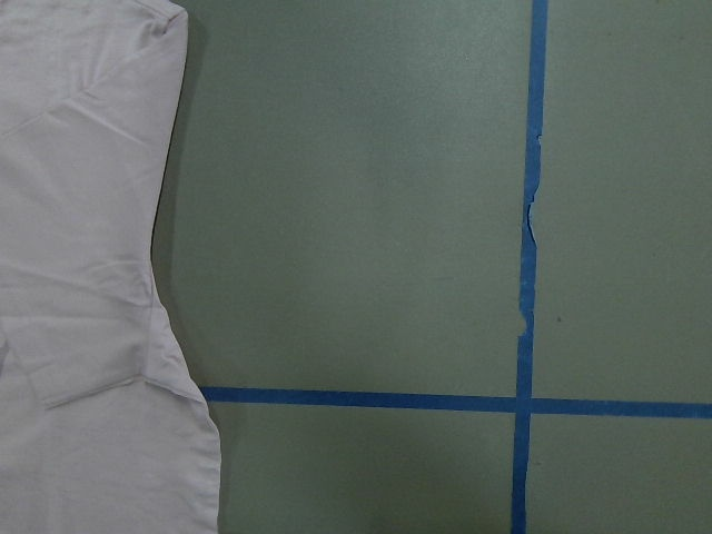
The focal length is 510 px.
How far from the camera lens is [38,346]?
0.340m

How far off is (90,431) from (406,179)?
26.7cm

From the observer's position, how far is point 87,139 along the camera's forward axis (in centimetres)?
34.2

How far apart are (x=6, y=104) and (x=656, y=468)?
494 mm

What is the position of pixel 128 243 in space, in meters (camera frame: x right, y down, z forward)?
(-0.151, -0.015, 0.339)

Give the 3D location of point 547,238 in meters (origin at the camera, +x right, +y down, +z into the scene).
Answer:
(0.124, -0.017, 0.335)

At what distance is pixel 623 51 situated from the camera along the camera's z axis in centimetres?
33.4

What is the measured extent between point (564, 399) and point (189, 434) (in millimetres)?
246

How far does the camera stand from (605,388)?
334 mm

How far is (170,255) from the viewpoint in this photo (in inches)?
13.46

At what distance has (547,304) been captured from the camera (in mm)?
335

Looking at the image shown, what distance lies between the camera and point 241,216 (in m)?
0.341

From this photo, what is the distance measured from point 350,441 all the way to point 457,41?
271 millimetres

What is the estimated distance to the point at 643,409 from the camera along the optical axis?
333 millimetres

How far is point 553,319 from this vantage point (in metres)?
0.335

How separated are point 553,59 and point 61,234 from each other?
343 millimetres

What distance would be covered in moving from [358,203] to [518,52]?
14.3 centimetres

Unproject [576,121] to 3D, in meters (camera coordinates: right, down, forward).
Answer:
(0.143, -0.093, 0.335)
